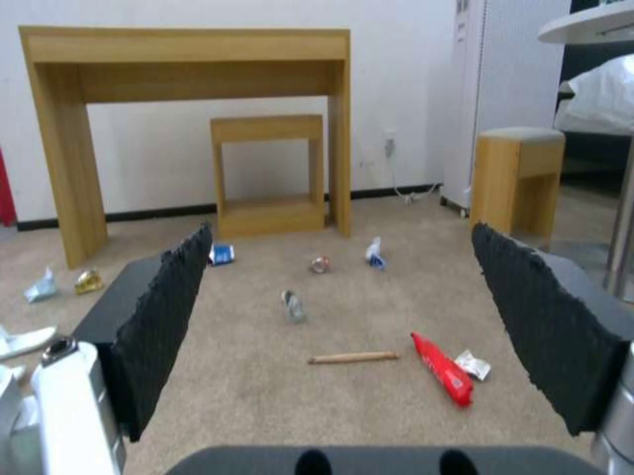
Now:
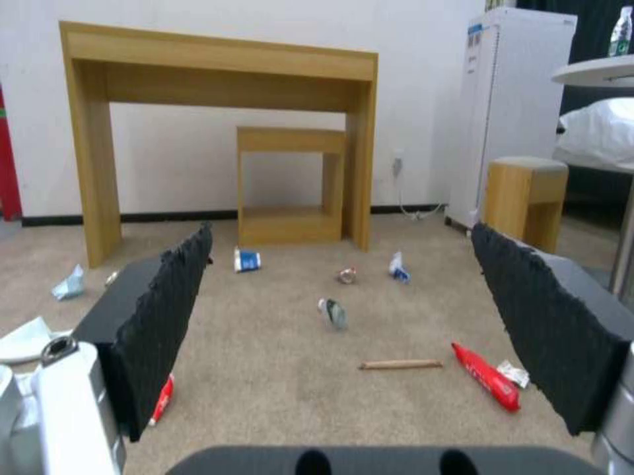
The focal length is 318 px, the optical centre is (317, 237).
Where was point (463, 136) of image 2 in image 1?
[454, 110]
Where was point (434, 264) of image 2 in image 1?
[417, 248]
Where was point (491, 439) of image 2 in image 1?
[432, 438]
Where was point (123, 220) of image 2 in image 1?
[108, 219]
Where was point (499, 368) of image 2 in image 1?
[458, 359]
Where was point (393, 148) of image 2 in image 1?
[385, 128]
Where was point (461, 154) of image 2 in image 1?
[453, 129]
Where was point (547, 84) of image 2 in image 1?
[542, 45]
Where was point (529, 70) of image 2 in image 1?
[522, 33]
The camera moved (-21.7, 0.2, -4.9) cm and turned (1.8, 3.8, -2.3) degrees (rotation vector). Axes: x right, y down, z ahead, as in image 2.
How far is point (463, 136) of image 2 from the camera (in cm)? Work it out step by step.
In image 1: (454, 110)
Lens distortion: small, but non-square pixels can throw off triangulation
Depth by eye ≈ 202.0 cm
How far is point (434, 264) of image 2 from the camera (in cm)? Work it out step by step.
In image 1: (417, 248)
Lens distortion: small
Without the rotation = (417, 248) rotated by (-1.8, -3.8, 2.3) degrees = (394, 261)
Disparity in x = 394 - 434 = -40 px
Pixels from centre = 394 - 317 = 77 px
Depth = (focal length × move right - pixels from centre × move ahead) / disparity = (318 × (-21.7) - 77 × (-4.9)) / (-40) = (-6900.6 - (-377.3)) / (-40) = -6523.3 / (-40) = 163.1 cm
